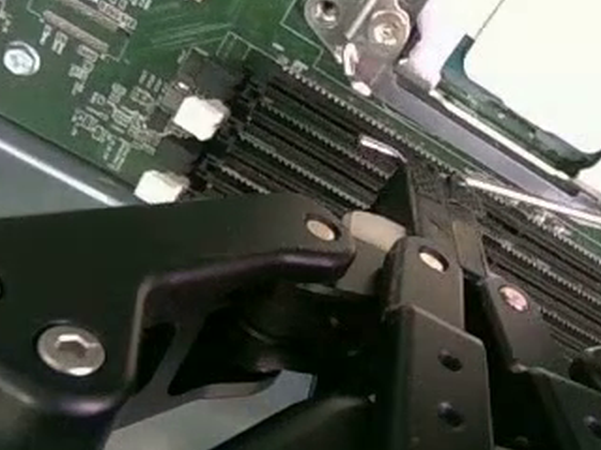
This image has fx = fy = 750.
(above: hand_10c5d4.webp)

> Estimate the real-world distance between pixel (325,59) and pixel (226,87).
2.4 cm
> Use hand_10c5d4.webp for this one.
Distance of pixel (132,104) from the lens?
17.7 cm
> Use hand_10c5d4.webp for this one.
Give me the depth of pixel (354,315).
11.0 cm
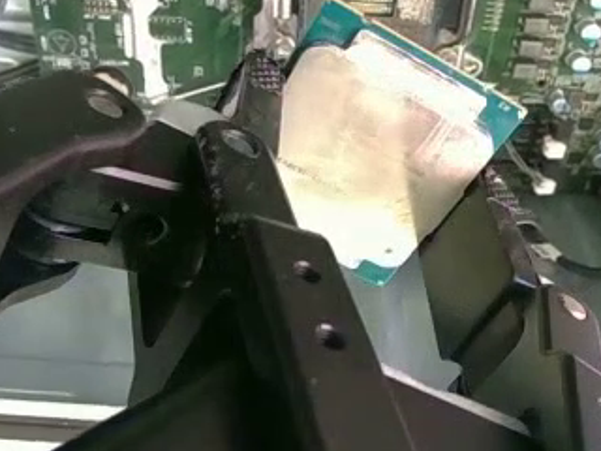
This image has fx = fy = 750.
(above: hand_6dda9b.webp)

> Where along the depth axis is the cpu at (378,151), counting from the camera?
14.3 cm
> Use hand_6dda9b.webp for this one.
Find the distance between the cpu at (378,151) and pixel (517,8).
19.2 cm
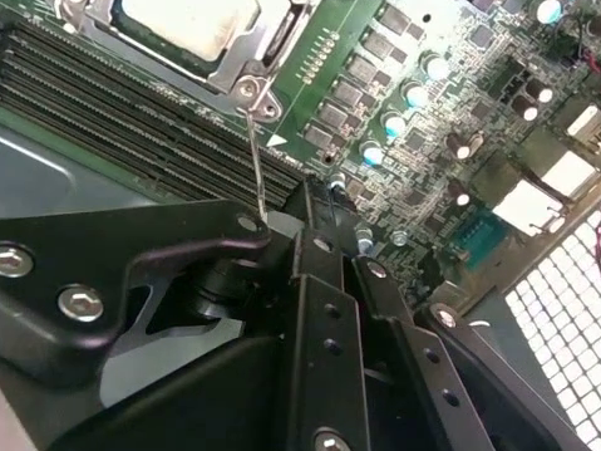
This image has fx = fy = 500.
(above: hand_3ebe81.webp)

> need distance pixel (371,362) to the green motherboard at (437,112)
13.3 cm
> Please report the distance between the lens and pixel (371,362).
9.9 cm
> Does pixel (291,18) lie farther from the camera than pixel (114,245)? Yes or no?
yes
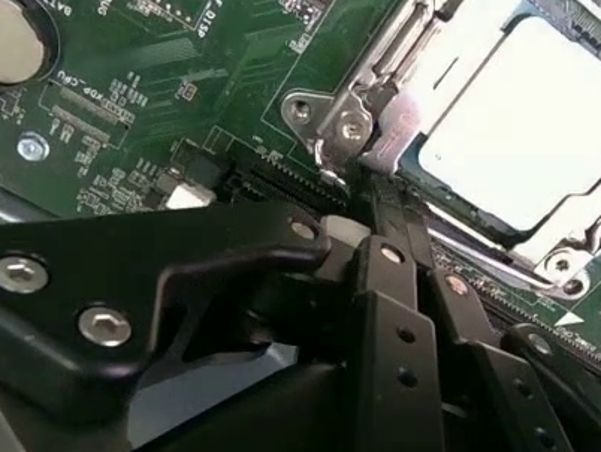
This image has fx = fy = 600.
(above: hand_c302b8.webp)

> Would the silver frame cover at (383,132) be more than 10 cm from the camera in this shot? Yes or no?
yes
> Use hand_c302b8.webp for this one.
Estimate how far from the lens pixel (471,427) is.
8.7 cm
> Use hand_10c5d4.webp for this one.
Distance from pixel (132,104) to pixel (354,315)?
9.1 cm
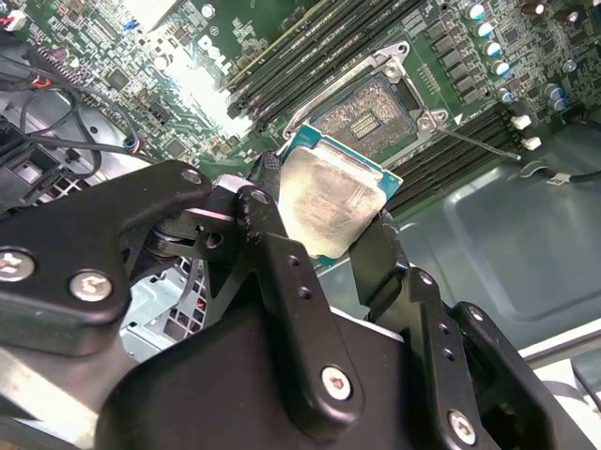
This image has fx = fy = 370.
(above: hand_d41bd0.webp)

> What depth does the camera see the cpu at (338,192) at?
14.2 cm
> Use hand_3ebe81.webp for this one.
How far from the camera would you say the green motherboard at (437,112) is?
20.3 cm
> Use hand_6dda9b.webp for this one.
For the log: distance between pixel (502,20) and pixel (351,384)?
26.6 cm
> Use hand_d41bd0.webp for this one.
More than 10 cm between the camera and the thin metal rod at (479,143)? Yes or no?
yes
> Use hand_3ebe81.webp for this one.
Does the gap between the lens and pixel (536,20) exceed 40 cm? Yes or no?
no
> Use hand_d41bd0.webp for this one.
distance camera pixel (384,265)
13.0 cm
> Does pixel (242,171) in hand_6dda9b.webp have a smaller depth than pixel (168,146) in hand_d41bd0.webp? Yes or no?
yes
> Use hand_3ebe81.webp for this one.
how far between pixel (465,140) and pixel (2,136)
19.1 cm
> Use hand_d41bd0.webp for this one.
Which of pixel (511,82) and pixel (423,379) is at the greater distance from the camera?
pixel (511,82)
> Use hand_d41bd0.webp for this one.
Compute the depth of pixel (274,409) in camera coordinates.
6.0 cm
